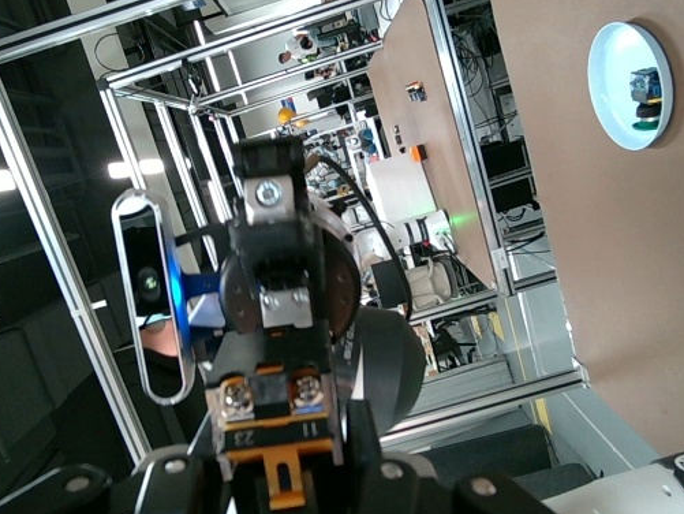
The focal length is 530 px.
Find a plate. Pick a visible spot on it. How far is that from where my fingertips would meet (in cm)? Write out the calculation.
Where the fingertips would meet: at (297, 428), depth ≈ 16.4 cm
Plate: at (624, 48), depth ≈ 74.1 cm
Ahead = object depth - fingertip depth = 74.1 - 16.4 = 57.7 cm
Right of the fingertips ≈ 42.4 cm
Down from the fingertips ≈ -32.5 cm
Distance = sqrt(ahead^2 + right^2 + down^2) = sqrt(57.7^2 + 42.4^2 + (-32.5)^2) = 78.6 cm
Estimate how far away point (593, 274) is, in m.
1.102
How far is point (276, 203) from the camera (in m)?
0.143
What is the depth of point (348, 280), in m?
0.207
